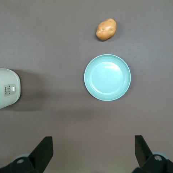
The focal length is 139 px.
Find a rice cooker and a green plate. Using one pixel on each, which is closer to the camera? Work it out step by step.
Rice cooker: pixel (1, 90), depth ≈ 48.5 cm
Green plate: pixel (107, 77), depth ≈ 60.6 cm
Depths: 48.5 < 60.6
Closer to the camera: rice cooker
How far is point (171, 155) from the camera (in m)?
0.65
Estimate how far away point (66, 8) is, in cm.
58.3
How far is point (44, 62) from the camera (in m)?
0.61
